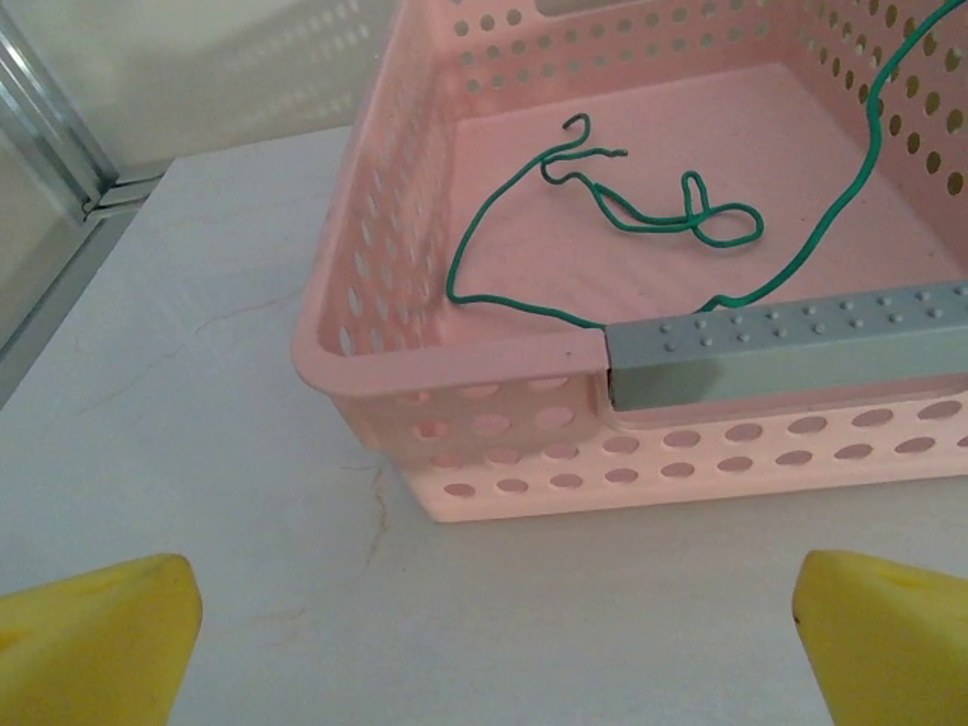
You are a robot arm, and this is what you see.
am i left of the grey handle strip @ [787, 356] Yep.
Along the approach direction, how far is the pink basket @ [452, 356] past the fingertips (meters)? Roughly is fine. 0.04
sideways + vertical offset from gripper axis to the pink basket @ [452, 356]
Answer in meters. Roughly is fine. left 0.01, then up 0.02
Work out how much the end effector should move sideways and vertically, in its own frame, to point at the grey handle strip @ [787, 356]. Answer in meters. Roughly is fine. right 0.05, then up 0.03
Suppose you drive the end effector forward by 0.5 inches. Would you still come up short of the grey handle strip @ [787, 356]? Yep.
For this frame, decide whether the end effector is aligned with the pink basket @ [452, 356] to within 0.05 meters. Yep.
